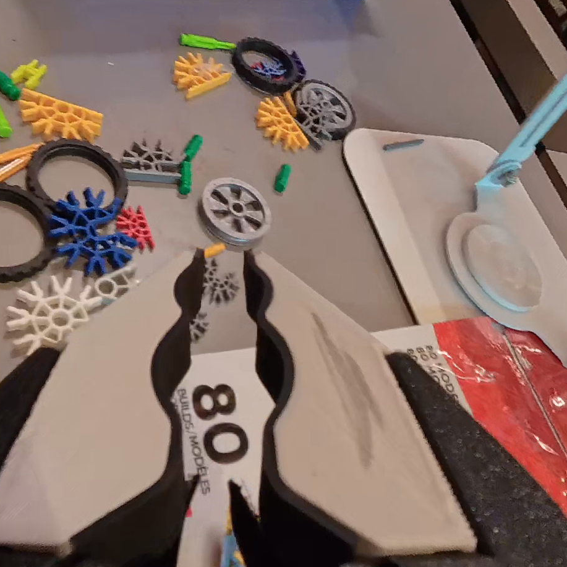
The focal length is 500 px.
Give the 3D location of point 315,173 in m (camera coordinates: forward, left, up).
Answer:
(0.308, -0.016, 0.065)

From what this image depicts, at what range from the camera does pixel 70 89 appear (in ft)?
0.81

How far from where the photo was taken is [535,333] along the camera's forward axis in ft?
1.05

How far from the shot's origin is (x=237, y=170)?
27.6 cm

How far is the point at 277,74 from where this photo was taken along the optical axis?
324 millimetres

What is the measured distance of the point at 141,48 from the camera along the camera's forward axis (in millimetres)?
288

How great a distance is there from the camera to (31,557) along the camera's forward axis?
0.186 ft

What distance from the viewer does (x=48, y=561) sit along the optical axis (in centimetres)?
5.6

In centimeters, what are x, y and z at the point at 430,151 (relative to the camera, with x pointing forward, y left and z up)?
(37.3, -9.9, 9.2)

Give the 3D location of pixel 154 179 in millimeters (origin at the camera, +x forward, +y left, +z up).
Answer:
(242, 65, 51)

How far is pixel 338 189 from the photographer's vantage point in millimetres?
311

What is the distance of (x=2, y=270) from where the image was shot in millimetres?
180
